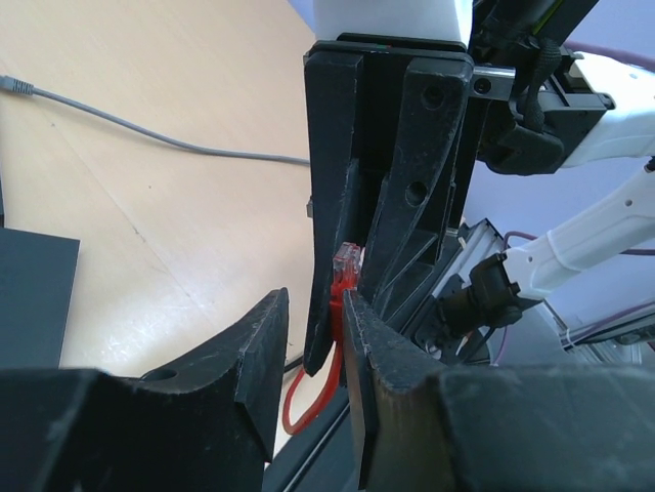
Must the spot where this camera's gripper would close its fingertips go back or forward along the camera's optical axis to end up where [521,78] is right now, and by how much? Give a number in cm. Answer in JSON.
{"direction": "forward", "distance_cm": 6.3}

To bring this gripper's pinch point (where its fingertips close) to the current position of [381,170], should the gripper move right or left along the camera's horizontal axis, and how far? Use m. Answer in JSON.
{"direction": "right", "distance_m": 0.026}

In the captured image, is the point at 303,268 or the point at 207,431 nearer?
the point at 207,431

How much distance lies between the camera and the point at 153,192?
1.409 feet

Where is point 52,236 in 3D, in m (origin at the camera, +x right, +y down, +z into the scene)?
(-0.229, -0.013, 0.327)

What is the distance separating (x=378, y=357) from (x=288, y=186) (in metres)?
0.497

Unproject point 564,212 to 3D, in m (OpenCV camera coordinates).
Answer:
(0.452, -0.076, 0.767)

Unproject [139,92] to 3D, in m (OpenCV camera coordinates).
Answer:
(-0.231, -0.192, 0.481)

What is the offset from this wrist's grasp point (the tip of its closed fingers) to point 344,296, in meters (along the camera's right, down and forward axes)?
(0.011, -0.001, -0.014)

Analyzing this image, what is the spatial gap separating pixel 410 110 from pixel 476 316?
49.7 centimetres

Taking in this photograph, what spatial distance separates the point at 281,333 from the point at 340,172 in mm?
63

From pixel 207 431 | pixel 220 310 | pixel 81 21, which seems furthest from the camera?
pixel 81 21

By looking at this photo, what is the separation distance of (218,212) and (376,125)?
0.351m

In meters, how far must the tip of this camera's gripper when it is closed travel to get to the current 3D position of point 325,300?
0.008

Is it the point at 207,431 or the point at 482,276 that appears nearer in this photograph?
the point at 207,431

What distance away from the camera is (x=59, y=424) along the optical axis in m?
0.031

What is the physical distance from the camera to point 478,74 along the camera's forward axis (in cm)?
14.2

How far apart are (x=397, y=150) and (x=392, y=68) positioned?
1.13 inches

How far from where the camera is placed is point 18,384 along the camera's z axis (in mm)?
33

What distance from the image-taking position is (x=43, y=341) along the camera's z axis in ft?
0.951

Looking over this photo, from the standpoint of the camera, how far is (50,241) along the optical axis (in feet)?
1.062

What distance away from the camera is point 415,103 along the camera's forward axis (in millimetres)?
133

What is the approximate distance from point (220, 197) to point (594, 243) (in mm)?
427

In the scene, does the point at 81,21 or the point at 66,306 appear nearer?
the point at 66,306

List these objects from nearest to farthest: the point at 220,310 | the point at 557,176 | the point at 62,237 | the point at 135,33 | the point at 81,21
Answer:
the point at 62,237 → the point at 220,310 → the point at 81,21 → the point at 135,33 → the point at 557,176

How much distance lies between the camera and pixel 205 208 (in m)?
0.460

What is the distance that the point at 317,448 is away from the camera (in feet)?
1.332
